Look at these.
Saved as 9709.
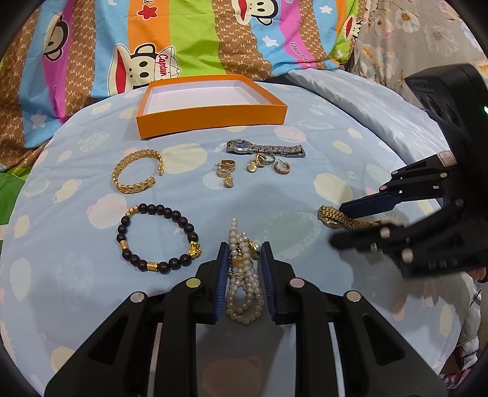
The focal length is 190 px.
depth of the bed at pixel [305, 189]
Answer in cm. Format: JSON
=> {"estimate_cm": 17.9}
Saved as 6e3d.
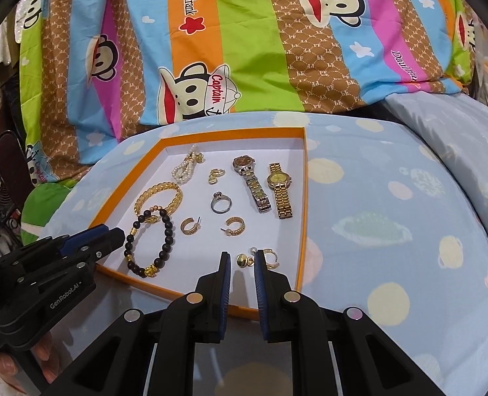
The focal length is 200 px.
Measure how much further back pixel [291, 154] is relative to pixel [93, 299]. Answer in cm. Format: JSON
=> {"estimate_cm": 10.4}
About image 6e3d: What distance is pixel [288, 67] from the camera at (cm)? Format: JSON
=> {"estimate_cm": 39.9}
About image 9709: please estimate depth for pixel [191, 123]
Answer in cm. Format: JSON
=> {"estimate_cm": 21.8}
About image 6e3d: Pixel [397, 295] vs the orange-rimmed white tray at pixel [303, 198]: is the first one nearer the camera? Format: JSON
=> {"estimate": true}
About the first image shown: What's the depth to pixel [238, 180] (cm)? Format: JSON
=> {"estimate_cm": 17.8}
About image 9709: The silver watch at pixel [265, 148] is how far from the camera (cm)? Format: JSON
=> {"estimate_cm": 21.0}
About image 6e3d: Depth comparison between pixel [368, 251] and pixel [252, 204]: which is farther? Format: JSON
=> {"estimate": "pixel [252, 204]"}
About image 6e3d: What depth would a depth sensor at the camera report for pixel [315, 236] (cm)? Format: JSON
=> {"estimate_cm": 15.4}
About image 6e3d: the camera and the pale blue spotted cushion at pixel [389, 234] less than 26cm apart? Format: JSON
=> {"estimate": true}
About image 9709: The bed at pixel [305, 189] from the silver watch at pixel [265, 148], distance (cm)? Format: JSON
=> {"estimate_cm": 6.8}
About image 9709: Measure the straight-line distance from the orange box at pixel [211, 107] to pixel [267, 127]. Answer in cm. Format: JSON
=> {"estimate_cm": 8.7}
